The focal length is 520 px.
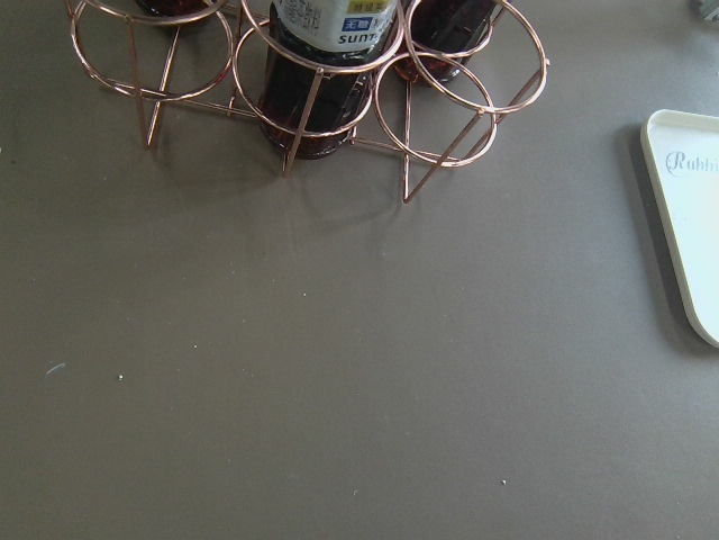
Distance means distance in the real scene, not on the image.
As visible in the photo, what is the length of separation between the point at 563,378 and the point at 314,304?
189 mm

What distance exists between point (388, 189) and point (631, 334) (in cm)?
22.1

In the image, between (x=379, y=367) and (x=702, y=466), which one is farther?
(x=702, y=466)

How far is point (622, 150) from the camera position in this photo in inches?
18.30

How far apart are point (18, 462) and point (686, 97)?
618 mm

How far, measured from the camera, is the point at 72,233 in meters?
0.310

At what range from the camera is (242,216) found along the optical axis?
344mm

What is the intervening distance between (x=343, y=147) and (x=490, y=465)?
0.241 m

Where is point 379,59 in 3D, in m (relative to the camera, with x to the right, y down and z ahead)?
(0.010, -0.109, 0.268)

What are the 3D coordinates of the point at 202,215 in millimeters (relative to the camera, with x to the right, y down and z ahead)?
(-101, -37, 337)

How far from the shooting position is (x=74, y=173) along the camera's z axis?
32.1 cm

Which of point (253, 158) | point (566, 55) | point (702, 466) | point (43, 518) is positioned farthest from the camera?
point (566, 55)

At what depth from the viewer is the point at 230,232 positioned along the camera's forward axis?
33.8 centimetres

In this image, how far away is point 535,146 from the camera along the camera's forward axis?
43.6cm

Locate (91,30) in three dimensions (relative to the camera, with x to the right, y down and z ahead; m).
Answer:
(-0.182, -0.164, 0.352)

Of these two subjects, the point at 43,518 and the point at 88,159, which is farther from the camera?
the point at 88,159

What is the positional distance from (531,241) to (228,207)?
0.751 feet

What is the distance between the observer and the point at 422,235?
0.379m

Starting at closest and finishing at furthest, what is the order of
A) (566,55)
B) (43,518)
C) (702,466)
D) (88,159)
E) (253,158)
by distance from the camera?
(43,518)
(88,159)
(253,158)
(702,466)
(566,55)

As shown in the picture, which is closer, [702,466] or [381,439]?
[381,439]

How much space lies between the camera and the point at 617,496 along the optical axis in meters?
0.361

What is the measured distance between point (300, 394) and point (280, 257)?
8.9 cm

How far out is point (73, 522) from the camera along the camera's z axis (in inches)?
10.54
